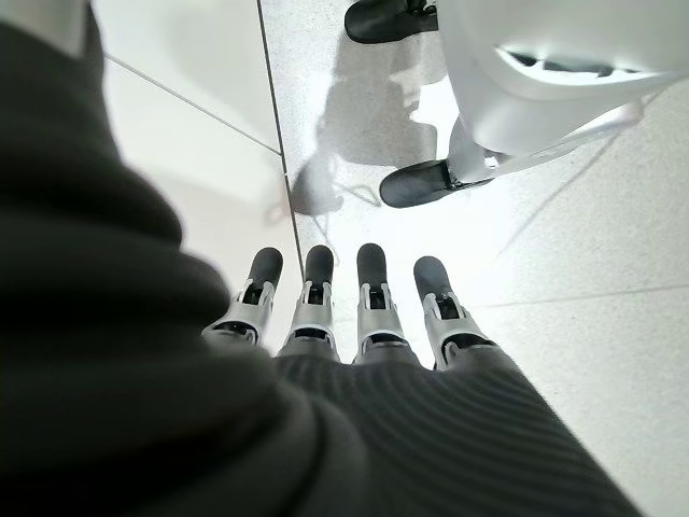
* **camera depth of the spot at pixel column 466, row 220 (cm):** 49.0
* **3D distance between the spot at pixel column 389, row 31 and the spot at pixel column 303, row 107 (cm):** 16.3
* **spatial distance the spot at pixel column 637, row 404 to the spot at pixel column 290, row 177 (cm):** 64.1
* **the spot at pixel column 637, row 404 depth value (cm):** 46.5
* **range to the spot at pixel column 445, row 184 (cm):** 45.5
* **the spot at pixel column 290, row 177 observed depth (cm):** 53.9
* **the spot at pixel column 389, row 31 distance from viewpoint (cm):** 46.7
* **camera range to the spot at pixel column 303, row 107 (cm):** 52.1
